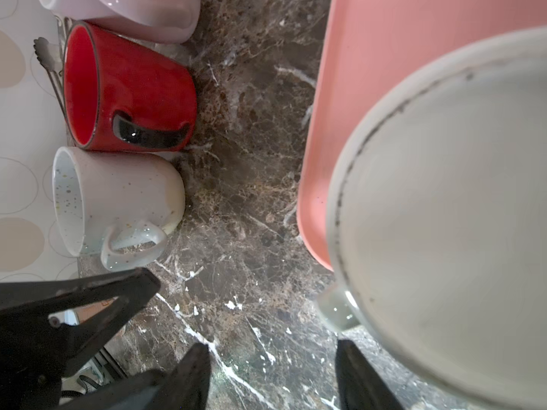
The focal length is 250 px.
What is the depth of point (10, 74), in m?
0.493
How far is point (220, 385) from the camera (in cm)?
26.7
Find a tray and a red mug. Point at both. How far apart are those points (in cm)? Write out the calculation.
Tray: at (393, 26), depth ≈ 13.4 cm
Red mug: at (128, 89), depth ≈ 18.9 cm
Difference across the image ≈ 17.2 cm
Depth difference = 18.9 − 13.4 = 5.5 cm
Straight-line distance = √(difference across the image² + depth difference²) = √(17.2² + 5.5²) = 18.1 cm
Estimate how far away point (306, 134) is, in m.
0.176
